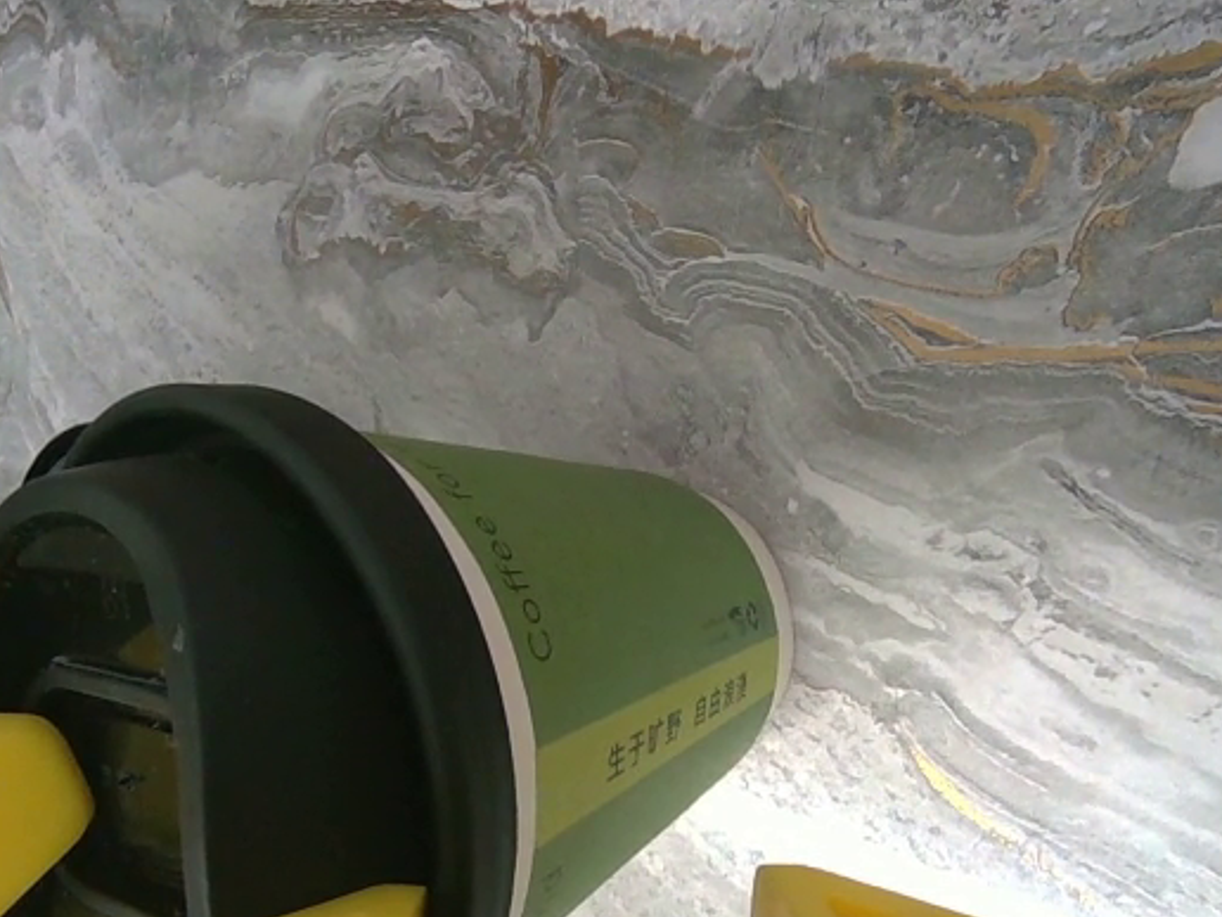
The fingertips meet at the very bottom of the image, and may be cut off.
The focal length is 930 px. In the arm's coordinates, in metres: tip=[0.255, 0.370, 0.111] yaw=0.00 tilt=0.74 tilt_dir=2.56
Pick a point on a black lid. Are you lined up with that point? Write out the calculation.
Black lid: at (221, 588)
Going straight down, the gripper lands at: (905, 725)
Gap right in the image ≈ -0.023 m
Gap up in the image ≈ 0.035 m
Image right, in the arm's axes = (cos(yaw), sin(yaw)) = (cos(0.00), sin(0.00)) = (1.000, 0.000)
Image up, in the arm's axes = (-sin(yaw), cos(yaw)) = (0.000, 1.000)
Move = gap right · image right + gap up · image up = -0.023 · (1.000, 0.000) + 0.035 · (0.000, 1.000) = (-0.023, 0.035) m
Target = tip + move = (0.255, 0.370) + (-0.023, 0.035) = (0.232, 0.405) m
Distance to move = √((-0.023)² + 0.035²) = 0.042 m
Lined up (within 0.02 m)? 0.042 ≥ 0.02, so no
